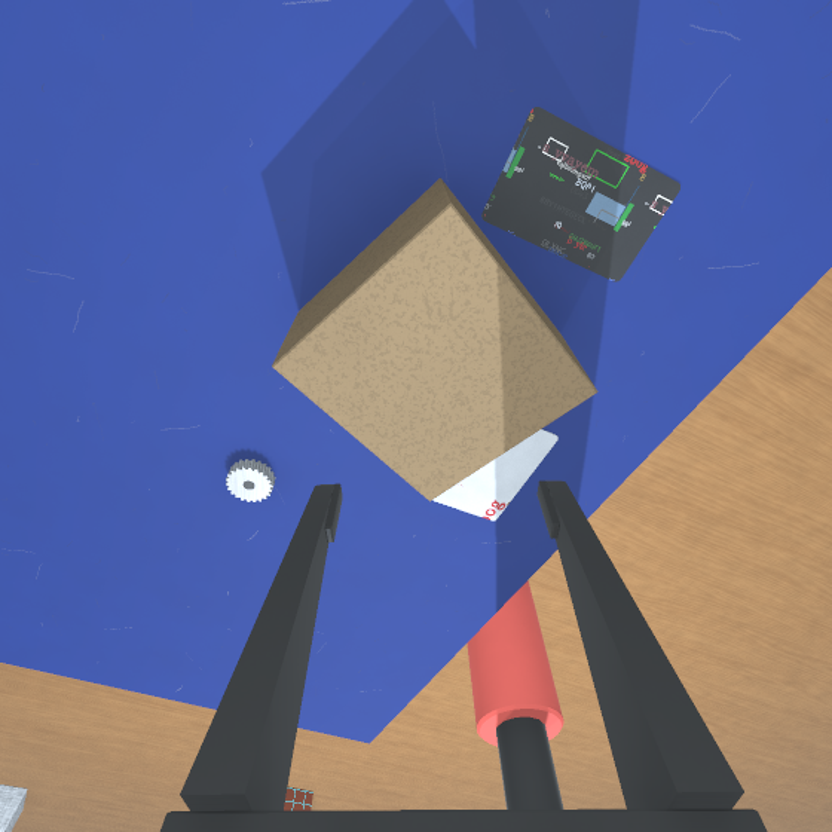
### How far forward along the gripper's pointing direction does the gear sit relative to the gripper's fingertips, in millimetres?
135 millimetres

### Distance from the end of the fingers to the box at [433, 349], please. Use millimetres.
78 millimetres

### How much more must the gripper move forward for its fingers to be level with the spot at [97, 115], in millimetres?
140 millimetres

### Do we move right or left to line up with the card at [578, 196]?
right

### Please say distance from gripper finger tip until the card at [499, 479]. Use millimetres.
196 millimetres

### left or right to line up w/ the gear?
left

